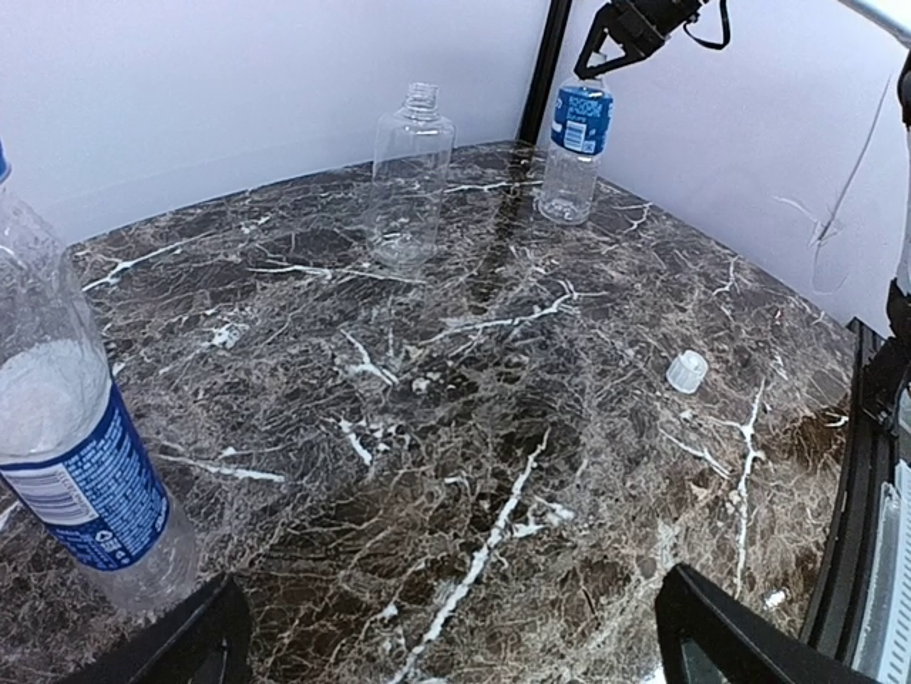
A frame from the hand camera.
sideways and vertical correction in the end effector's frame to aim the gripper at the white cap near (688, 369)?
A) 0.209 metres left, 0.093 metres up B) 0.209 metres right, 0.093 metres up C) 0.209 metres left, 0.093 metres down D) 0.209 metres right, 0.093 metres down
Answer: D
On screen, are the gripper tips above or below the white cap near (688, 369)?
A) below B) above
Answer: A
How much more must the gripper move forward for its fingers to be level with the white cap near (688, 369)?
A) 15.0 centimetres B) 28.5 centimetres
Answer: B
